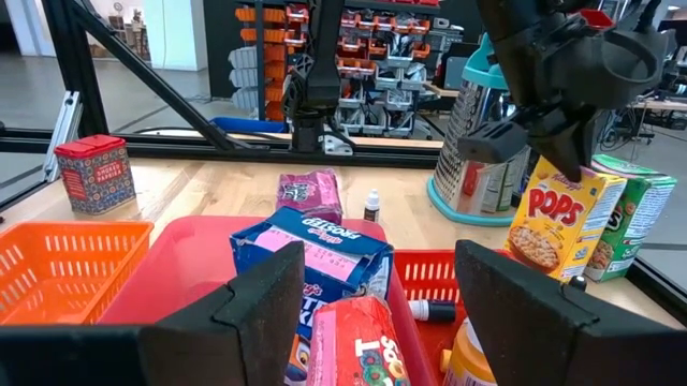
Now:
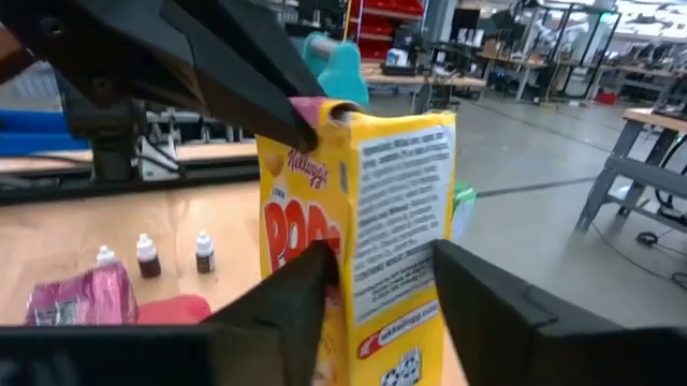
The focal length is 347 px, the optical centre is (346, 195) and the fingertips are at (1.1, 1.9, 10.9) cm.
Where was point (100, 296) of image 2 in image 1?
[321, 185]
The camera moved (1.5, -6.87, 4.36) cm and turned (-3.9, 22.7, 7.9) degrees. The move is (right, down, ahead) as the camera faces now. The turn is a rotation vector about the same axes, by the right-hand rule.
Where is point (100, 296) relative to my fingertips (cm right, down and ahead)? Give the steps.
Same point in image 1: (321, 185)
Lens distortion: small
Without the rotation = (321, 185) rotated by (3.9, -22.7, -7.9) degrees = (167, 173)
Parallax in y = 173 - 296 = -123 px
Pixels from centre = 173 - 195 = -22 px
Depth = (focal length * move down - pixels from centre * move ahead) / parallax = (347 * (-6.87) - (-22) * 4.36) / (-123) = (-2383.89 - (-95.92)) / (-123) = -2287.97 / (-123) = 18.6 cm
Right of the camera ~ -13.4 cm
Down from the camera ~ 5.5 cm
From the fingertips = (right, down, depth) - fingertips = (-13.4, 5.5, 18.6) - (1.1, 1.9, 10.9) = (-14.5, 3.6, 7.7) cm
Is that point where the fingertips would close? no
